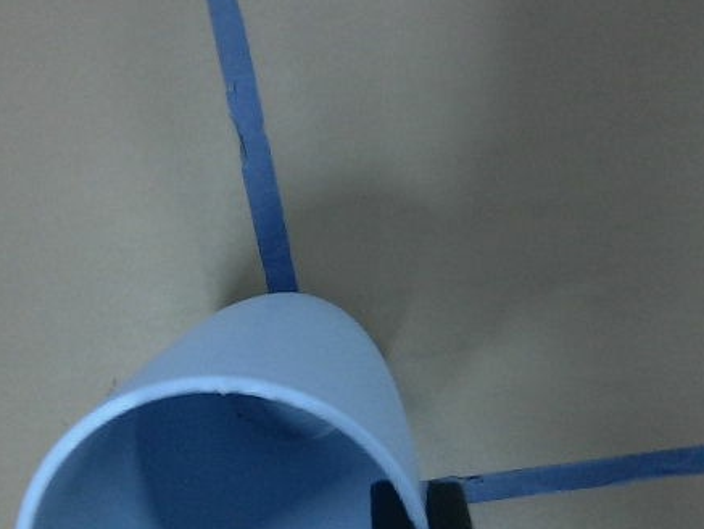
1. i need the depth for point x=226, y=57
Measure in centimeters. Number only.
22.9
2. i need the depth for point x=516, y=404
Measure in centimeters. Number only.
24.3
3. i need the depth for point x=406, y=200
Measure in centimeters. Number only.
23.3
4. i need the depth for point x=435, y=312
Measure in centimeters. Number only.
24.0
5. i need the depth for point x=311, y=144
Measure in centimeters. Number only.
23.3
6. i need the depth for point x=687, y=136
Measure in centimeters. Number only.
22.2
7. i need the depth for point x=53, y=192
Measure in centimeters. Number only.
24.3
